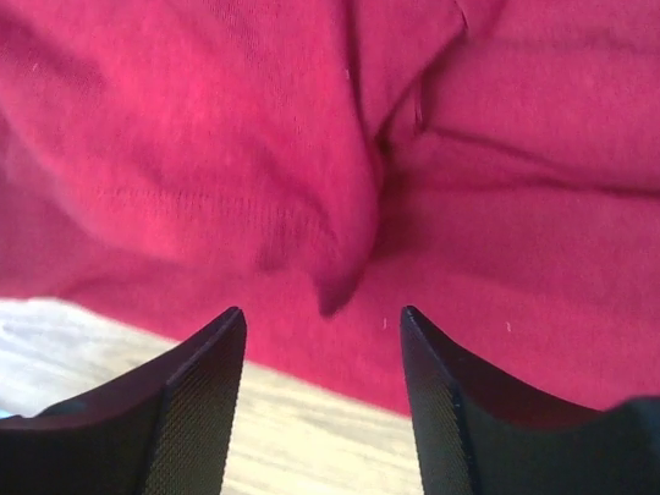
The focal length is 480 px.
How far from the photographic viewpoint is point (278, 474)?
0.279m

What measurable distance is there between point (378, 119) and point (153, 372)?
96mm

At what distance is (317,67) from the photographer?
148 millimetres

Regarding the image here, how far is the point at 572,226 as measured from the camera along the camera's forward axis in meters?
0.145

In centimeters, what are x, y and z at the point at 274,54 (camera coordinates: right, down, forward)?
(-1.8, -6.1, 15.3)

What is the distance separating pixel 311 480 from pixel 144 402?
0.713 ft

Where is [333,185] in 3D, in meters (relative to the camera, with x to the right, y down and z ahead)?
(0.001, -0.020, 0.158)

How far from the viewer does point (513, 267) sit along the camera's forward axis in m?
0.159

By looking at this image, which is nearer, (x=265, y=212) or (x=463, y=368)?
(x=463, y=368)

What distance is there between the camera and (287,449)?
0.264m

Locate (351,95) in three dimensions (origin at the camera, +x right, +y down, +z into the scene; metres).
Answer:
(0.006, -0.045, 0.144)

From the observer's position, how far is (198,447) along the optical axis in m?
0.100

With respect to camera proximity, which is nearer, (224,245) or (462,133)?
(462,133)

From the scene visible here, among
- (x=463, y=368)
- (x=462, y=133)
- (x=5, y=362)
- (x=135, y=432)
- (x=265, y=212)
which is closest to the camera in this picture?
(x=135, y=432)

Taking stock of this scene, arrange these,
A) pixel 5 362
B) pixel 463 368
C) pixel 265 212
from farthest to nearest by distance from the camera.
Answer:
pixel 5 362
pixel 265 212
pixel 463 368

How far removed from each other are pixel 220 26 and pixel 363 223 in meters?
0.079

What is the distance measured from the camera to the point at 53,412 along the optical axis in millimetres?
75

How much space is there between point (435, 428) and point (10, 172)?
23.0 cm

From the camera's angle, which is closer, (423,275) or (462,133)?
(462,133)

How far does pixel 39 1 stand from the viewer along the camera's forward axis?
18.5 centimetres

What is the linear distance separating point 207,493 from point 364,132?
0.347ft

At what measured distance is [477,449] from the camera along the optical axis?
0.065 meters

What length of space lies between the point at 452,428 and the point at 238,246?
113 mm
